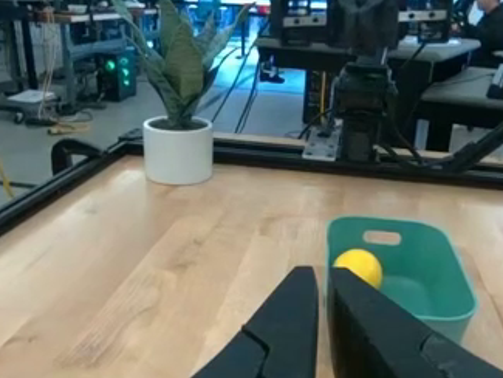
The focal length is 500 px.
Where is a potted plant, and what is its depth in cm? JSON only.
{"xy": [180, 68], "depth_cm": 62.7}
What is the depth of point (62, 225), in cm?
54.3
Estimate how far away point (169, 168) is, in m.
0.666
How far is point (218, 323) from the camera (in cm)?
39.7
